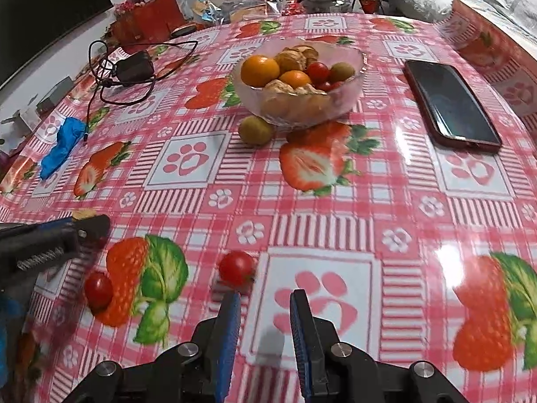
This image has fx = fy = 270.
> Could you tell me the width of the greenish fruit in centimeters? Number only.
3.1
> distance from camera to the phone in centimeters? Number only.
20.2
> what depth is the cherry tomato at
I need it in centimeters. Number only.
15.2
